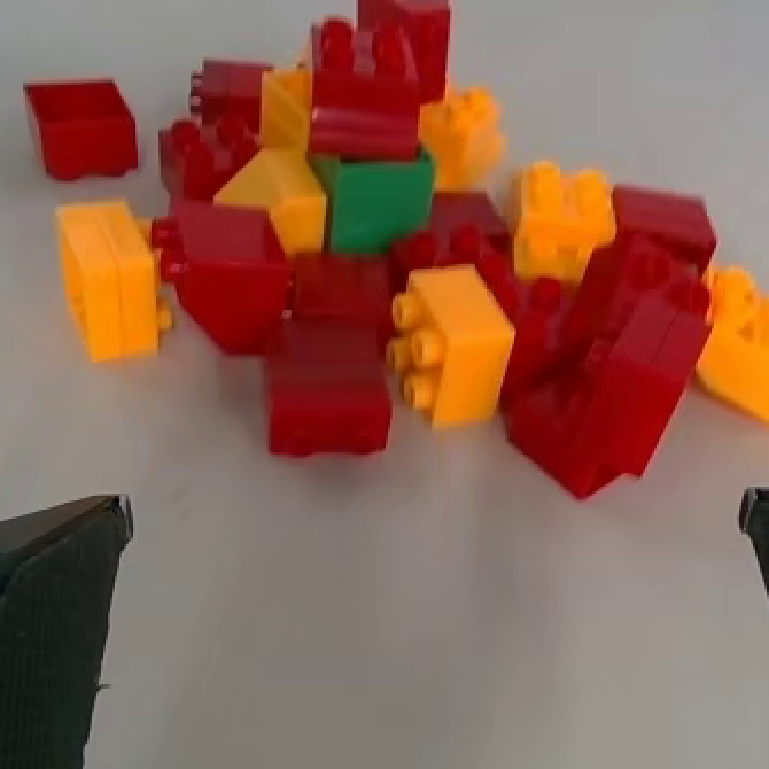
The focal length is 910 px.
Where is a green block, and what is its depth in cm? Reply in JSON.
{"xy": [375, 200], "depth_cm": 26.9}
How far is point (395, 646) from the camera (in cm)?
20.0
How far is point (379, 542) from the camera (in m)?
0.22
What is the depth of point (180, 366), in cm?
25.8
